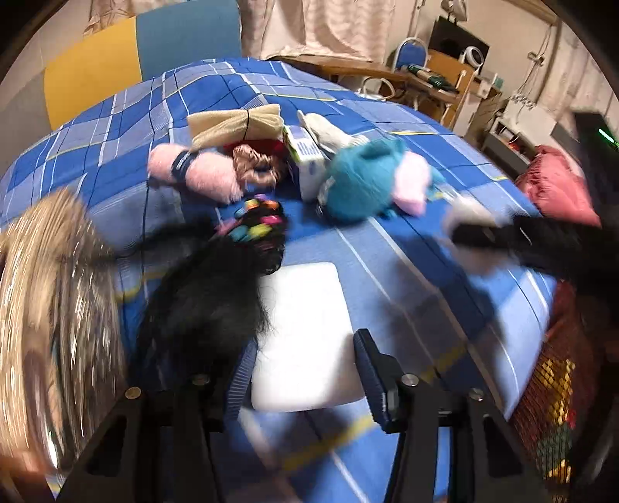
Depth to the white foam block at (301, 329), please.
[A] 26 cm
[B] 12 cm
[B]
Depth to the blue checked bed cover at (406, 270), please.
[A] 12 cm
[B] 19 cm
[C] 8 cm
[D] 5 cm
[B]
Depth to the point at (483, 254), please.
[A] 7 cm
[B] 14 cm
[B]
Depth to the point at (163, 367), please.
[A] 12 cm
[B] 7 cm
[A]
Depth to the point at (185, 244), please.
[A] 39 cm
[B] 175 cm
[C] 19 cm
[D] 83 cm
[C]
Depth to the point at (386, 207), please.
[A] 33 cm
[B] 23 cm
[B]
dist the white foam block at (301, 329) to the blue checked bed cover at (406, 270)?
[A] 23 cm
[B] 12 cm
[B]
